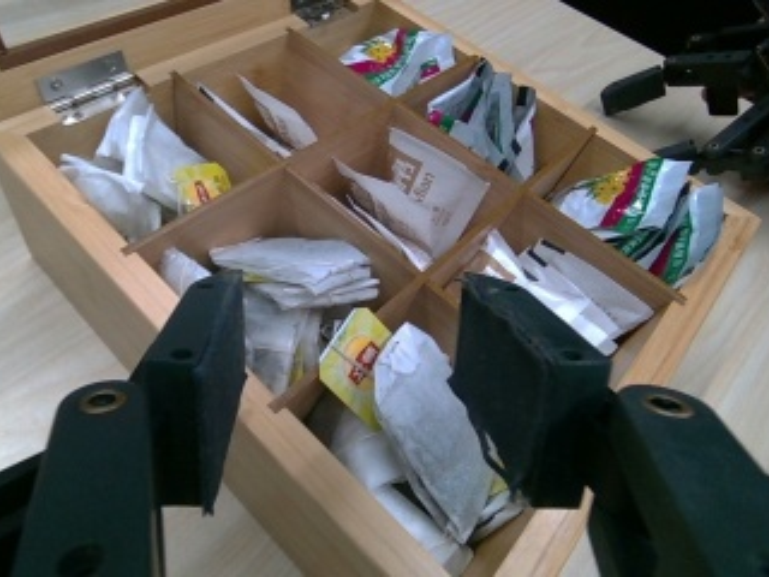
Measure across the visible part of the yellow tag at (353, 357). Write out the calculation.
True span ≈ 2.8 cm
Edge pixels: (348, 401), (360, 308)
Apparent span = √((360 - 348)² + (401 - 308)²) = 94 px
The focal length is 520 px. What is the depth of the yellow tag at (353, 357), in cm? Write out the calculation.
Distance = focal length × true span / apparent span = 520 × 2.8 / 94 = 15.5 cm
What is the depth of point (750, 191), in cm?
36.7
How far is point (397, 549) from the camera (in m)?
0.128
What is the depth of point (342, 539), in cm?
13.4
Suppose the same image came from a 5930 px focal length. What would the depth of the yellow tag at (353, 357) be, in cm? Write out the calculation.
Distance = focal length × true span / apparent span = 5930 × 2.8 / 94 = 176.6 cm
